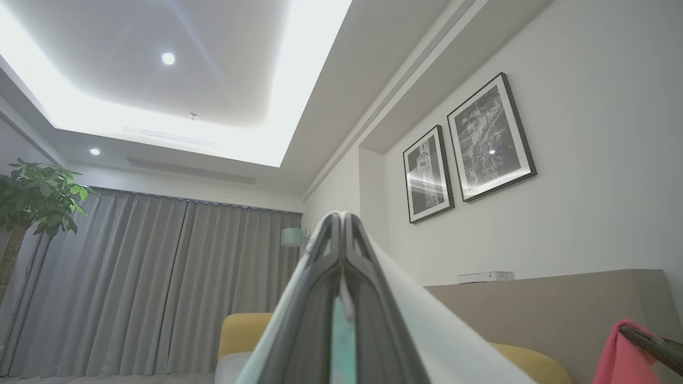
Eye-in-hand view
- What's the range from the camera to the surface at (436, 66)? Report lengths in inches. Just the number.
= 63.5
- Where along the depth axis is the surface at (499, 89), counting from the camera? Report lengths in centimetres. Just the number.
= 140.7
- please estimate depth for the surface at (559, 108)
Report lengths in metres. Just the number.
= 1.122
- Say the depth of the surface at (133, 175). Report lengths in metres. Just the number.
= 3.226
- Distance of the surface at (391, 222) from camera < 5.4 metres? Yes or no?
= yes
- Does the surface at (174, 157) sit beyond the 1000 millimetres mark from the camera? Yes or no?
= yes
